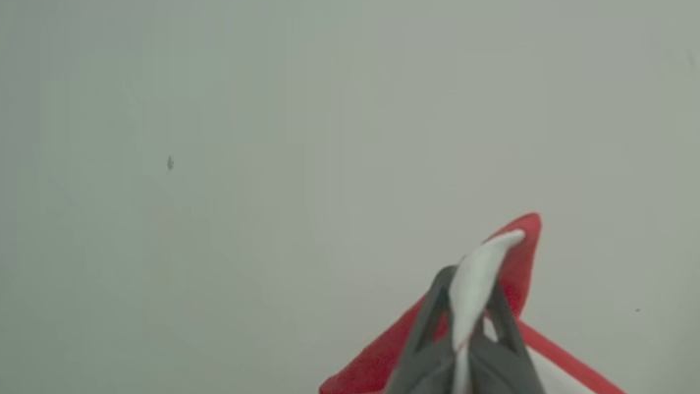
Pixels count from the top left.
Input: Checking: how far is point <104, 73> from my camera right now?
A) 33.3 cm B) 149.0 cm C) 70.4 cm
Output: A
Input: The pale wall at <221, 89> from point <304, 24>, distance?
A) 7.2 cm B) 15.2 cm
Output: A
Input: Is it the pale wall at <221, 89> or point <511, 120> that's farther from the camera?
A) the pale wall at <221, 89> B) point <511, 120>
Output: B
